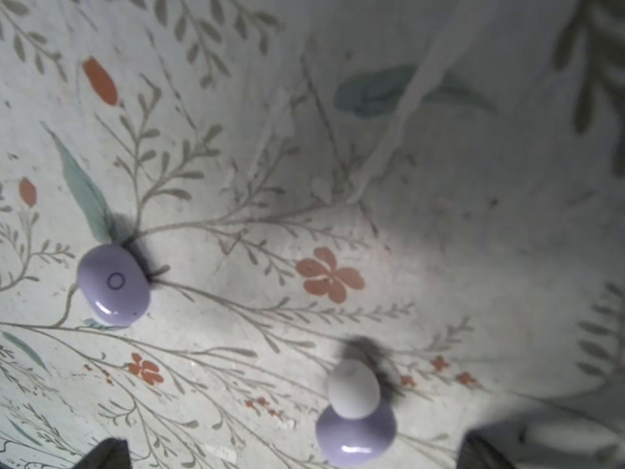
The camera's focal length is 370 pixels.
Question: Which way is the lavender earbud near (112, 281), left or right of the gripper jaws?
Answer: left

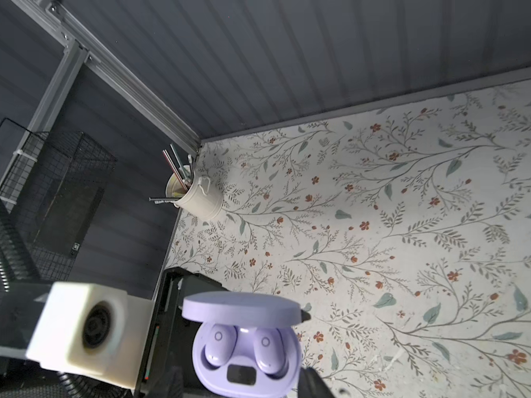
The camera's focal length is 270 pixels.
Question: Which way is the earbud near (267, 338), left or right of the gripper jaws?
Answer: right

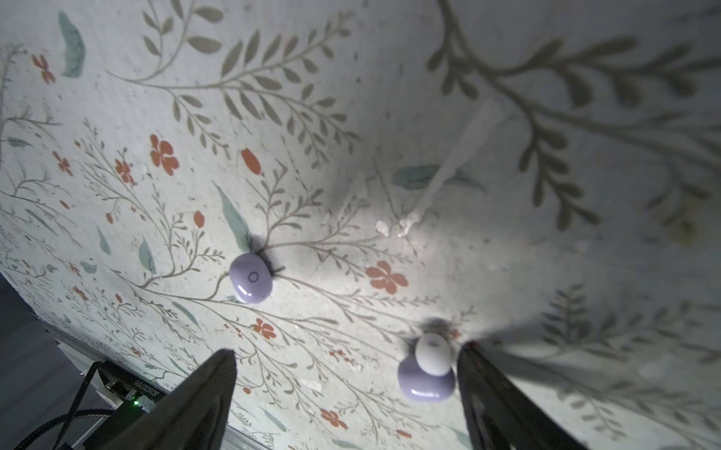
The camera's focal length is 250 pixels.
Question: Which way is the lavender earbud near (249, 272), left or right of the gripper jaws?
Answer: left

